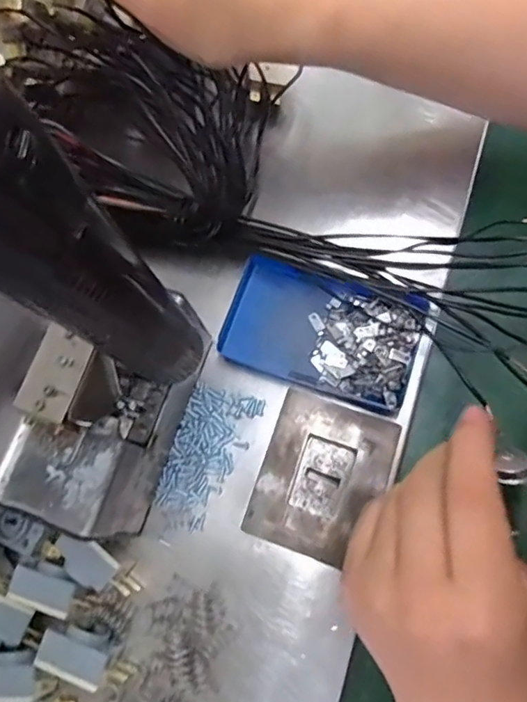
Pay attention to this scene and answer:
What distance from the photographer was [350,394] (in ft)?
1.067

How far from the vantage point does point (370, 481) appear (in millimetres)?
291

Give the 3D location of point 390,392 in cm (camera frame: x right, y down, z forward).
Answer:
(7.2, 2.3, 31.9)

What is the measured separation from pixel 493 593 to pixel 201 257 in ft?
0.836

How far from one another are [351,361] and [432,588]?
0.476 ft

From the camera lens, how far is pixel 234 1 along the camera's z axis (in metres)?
0.262

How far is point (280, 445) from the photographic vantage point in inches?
11.97

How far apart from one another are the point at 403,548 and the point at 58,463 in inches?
6.16

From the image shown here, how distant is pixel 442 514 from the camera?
0.219 m

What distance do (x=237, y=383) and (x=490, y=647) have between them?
198 millimetres

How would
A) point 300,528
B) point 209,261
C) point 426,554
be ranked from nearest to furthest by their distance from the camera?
point 426,554
point 300,528
point 209,261

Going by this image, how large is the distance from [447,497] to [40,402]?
0.175 m

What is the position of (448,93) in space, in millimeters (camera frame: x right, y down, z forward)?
(106, -147, 310)

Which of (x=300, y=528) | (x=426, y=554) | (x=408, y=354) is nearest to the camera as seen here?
(x=426, y=554)

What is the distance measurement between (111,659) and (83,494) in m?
0.099

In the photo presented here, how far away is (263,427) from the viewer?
33.6 cm

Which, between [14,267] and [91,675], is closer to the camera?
[14,267]

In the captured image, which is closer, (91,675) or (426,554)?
(426,554)

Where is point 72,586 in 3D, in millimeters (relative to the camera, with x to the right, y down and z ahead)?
(-102, 125, 302)

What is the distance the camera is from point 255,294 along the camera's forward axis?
0.352 meters

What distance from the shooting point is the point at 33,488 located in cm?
25.9

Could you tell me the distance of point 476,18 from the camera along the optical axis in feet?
0.950

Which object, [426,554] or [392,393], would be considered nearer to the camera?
[426,554]
